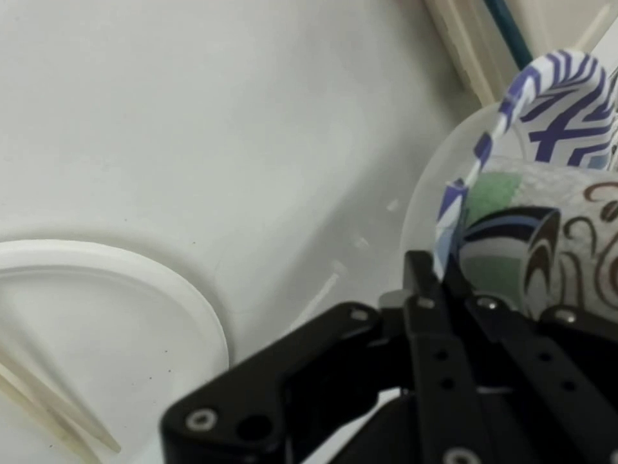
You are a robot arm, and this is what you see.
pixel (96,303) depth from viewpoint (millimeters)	280
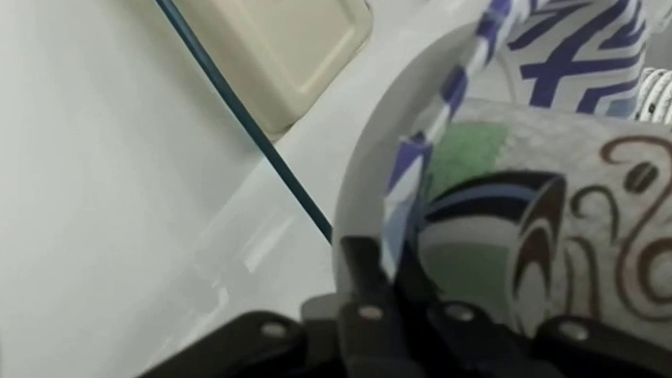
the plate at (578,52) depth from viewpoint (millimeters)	228
